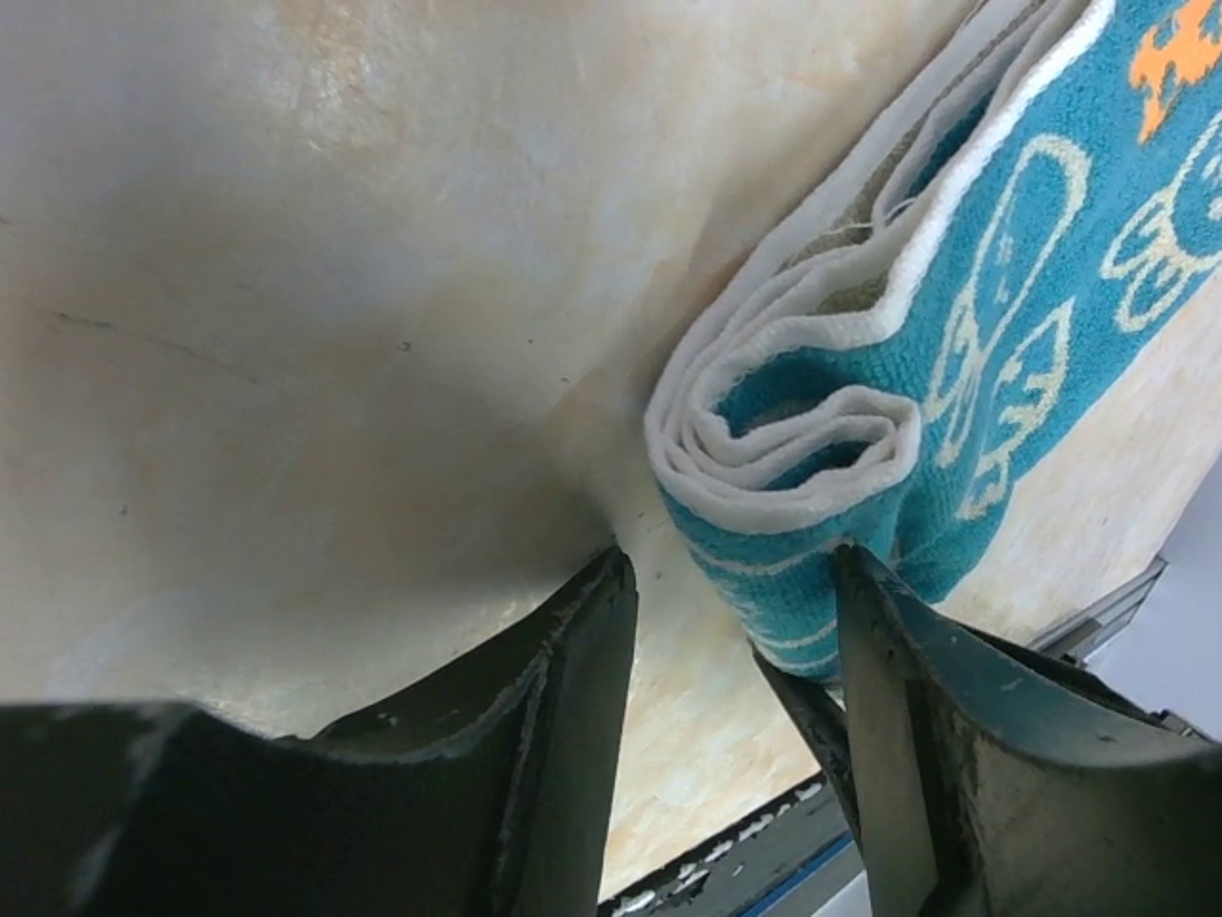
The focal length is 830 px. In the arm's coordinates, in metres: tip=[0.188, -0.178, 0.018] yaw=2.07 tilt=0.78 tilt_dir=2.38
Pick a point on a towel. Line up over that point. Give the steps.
Towel: pixel (921, 329)
Going straight down, the gripper lands at: (729, 565)
Error right in the picture ~ 0.033 m
Error up in the picture ~ 0.040 m
Picture right, in the arm's axes = (cos(yaw), sin(yaw)) = (cos(2.07), sin(2.07)) = (-0.479, 0.878)
Picture up, in the arm's axes = (-sin(yaw), cos(yaw)) = (-0.878, -0.479)
Move = error right * picture right + error up * picture up = 0.033 * (-0.479, 0.878) + 0.040 * (-0.878, -0.479) = (-0.051, 0.010) m
Target = tip + move = (0.188, -0.178) + (-0.051, 0.010) = (0.137, -0.168) m
Length of the move = sqrt((-0.051)**2 + 0.010**2) = 0.052 m
Lined up to begin with (within 0.02 m)? 0.052 >= 0.02, so no
